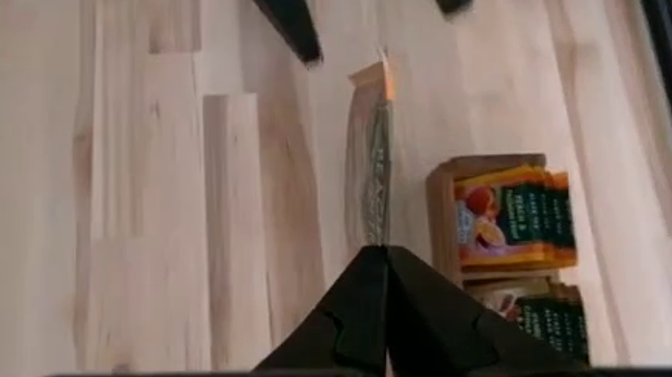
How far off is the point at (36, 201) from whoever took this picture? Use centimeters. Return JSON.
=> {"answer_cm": 39.2}
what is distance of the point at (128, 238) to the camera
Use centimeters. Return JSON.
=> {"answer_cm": 39.0}
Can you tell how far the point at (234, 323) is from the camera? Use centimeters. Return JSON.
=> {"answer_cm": 38.0}
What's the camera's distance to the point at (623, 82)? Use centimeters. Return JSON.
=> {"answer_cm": 45.1}
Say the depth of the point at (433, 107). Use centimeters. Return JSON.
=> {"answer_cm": 43.4}
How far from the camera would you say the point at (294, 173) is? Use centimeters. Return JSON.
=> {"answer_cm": 41.2}
